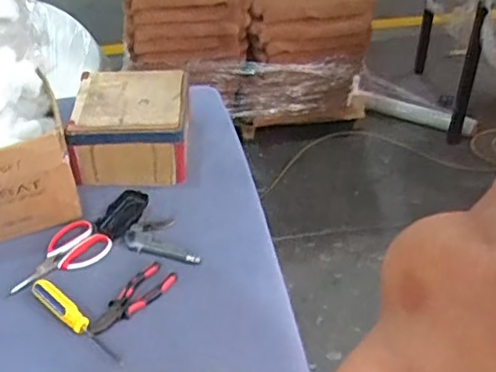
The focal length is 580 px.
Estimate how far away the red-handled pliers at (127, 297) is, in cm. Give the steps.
Edges: (90, 334), (174, 272)
Physical size across the line of sight ≈ 15.6 cm
Apparent size = √((174 - 90)² + (334 - 272)²) = 104 px
Depth = focal length · physical size / apparent size = 580 · 15.6 / 104 = 87.0 cm
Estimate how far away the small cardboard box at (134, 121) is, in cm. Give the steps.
Edges: (65, 127), (187, 127)
Physical size across the line of sight ≈ 24.0 cm
Apparent size = 187 - 65 = 122 px
Depth = focal length · physical size / apparent size = 580 · 24.0 / 122 = 114.1 cm
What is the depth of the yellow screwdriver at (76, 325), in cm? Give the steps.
Edges: (34, 282), (121, 361)
Physical size across the line of sight ≈ 17.0 cm
Apparent size = √((121 - 34)² + (361 - 282)²) = 118 px
Depth = focal length · physical size / apparent size = 580 · 17.0 / 118 = 83.6 cm
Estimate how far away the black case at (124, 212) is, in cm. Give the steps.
Edges: (102, 233), (145, 193)
Physical size across the line of sight ≈ 10.4 cm
Apparent size = √((145 - 102)² + (233 - 193)²) = 59 px
Depth = focal length · physical size / apparent size = 580 · 10.4 / 59 = 102.2 cm
